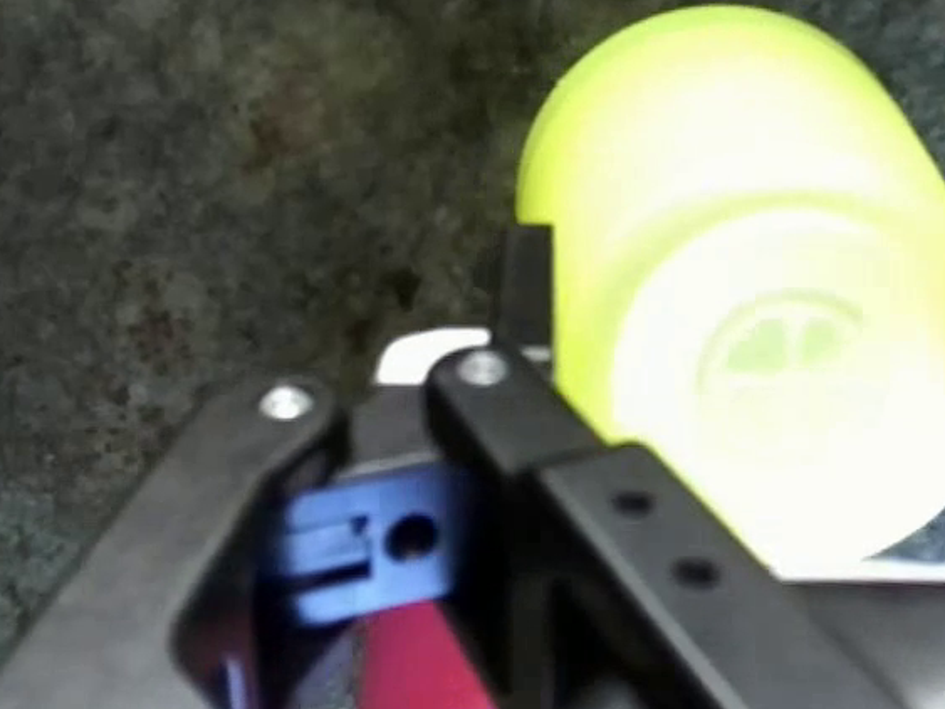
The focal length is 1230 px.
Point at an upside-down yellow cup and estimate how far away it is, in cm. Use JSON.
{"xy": [799, 385], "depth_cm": 15.3}
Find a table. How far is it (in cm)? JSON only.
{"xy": [138, 66], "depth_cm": 23.0}
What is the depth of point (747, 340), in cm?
15.1
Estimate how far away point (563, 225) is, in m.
0.17
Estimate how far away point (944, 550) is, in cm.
25.2
